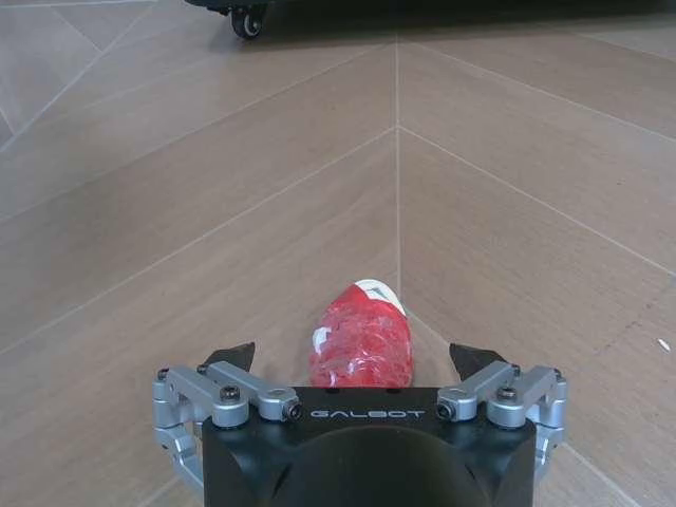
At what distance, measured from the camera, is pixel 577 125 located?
363mm

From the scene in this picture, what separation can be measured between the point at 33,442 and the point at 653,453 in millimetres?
313

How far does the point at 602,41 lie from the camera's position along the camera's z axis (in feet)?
1.511

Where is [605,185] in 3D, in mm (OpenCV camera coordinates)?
(207, -55, 311)

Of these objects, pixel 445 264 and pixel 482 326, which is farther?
pixel 445 264

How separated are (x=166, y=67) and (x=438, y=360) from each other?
492mm

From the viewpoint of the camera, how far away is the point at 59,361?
0.251 metres

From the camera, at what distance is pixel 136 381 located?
0.239m

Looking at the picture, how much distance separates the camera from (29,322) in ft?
0.894

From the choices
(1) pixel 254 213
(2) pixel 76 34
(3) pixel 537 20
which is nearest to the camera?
(1) pixel 254 213

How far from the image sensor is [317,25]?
0.557m

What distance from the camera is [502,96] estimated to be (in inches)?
15.86

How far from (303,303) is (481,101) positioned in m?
0.279

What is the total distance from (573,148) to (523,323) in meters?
0.187

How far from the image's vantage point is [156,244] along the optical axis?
1.021 ft

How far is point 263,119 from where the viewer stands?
0.414 m

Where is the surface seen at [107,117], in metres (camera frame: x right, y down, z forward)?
(-0.244, -0.151, 0.443)

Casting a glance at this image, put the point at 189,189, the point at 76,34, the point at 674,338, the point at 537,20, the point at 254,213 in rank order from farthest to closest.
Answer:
the point at 76,34 → the point at 537,20 → the point at 189,189 → the point at 254,213 → the point at 674,338

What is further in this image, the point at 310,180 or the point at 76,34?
the point at 76,34

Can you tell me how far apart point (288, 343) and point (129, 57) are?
0.499 meters

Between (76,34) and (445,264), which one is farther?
(76,34)

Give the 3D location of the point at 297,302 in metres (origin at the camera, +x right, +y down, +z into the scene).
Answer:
(-0.023, 0.029, 0.267)

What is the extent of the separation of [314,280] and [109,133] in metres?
0.297
